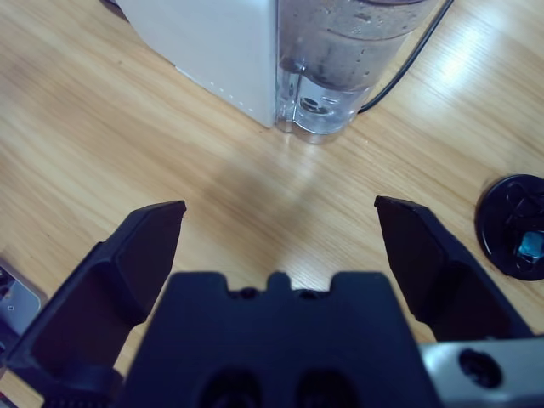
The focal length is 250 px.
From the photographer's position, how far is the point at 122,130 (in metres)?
0.267

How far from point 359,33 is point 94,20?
1.074 ft

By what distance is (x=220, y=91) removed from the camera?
254 millimetres

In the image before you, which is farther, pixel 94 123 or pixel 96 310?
pixel 94 123

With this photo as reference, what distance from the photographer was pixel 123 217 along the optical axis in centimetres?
25.7

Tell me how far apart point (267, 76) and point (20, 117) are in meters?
0.288

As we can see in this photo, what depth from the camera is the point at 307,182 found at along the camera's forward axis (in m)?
0.265

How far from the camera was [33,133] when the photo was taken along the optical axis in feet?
0.870

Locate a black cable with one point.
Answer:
(408, 64)

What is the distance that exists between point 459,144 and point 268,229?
0.226m

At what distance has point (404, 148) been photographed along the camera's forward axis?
27.1 cm

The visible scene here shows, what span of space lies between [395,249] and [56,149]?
33.7 centimetres

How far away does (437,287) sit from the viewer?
78mm

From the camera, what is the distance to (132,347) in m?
0.236

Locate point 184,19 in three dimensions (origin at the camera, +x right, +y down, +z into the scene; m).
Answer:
(-0.069, -0.142, 0.181)

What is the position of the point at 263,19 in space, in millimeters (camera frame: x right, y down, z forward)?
(-8, -105, 134)

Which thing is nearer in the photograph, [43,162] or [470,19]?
[43,162]
